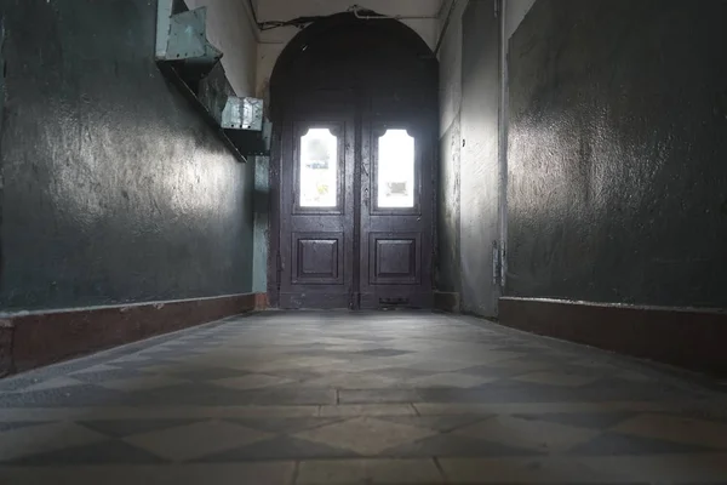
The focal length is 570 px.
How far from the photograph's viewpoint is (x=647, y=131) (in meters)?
2.07

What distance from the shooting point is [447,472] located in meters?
0.89

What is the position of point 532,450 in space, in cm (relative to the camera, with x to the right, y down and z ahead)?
(30, 36, 100)

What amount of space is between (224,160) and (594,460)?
415 cm

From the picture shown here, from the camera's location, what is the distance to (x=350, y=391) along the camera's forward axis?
151 centimetres

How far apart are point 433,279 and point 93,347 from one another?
4724 mm

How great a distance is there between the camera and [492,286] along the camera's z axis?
13.7ft

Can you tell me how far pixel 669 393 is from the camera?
1.50 metres

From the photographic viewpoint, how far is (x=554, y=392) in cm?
151

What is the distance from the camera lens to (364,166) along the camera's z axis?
6.64m

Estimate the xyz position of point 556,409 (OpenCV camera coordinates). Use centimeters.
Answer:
(45, 38, 131)

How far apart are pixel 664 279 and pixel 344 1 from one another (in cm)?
553

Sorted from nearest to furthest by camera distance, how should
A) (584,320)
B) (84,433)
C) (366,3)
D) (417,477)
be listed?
(417,477), (84,433), (584,320), (366,3)

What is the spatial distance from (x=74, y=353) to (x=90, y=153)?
2.51 ft

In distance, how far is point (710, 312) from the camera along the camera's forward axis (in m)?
1.72

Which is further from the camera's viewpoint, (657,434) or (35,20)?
(35,20)

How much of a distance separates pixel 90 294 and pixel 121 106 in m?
0.84

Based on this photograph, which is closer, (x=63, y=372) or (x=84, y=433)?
(x=84, y=433)

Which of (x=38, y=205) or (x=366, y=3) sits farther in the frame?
(x=366, y=3)

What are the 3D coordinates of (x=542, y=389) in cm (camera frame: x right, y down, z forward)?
(48, 40, 154)

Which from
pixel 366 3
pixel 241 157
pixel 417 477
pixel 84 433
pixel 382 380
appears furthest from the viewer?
pixel 366 3

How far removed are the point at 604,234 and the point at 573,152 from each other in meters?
0.51

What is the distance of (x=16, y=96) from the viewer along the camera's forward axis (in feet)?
5.67
